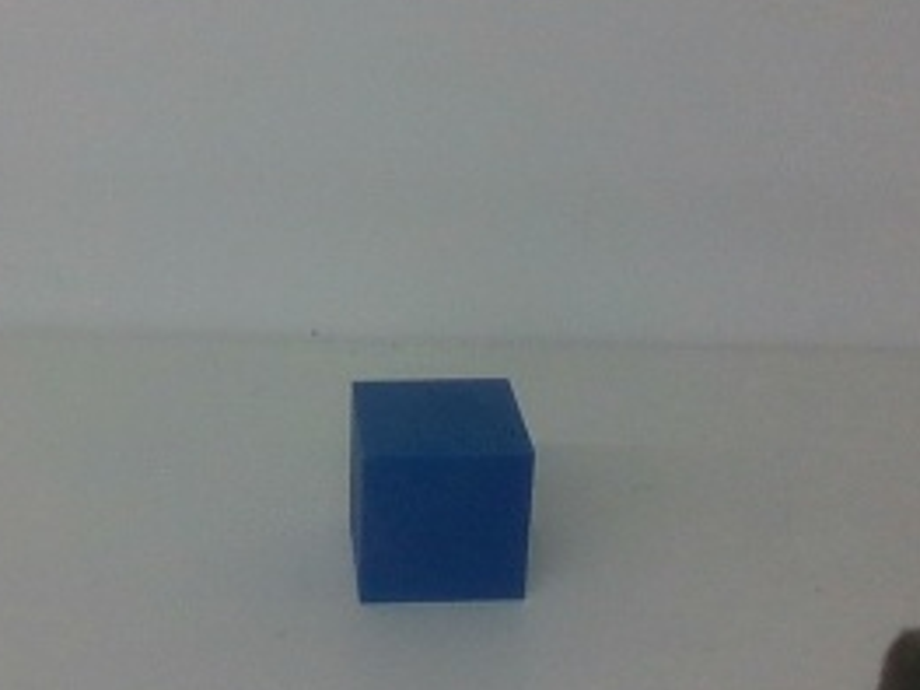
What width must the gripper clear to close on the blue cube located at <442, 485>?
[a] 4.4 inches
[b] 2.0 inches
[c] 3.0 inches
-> b
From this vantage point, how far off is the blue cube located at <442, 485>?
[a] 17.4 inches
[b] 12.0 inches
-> a
